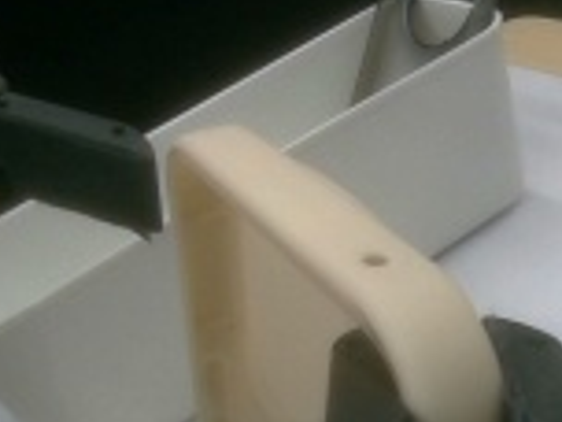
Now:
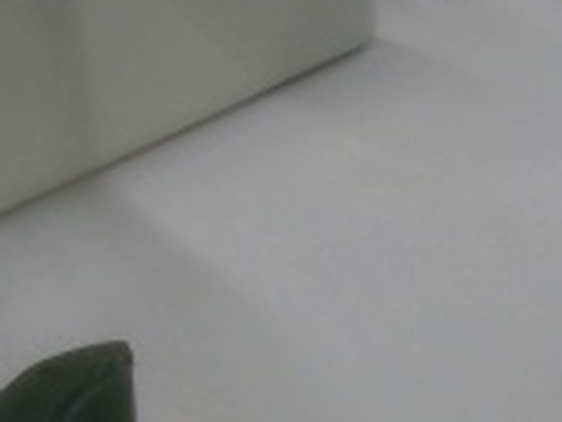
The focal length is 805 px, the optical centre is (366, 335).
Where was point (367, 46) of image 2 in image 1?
[518, 202]
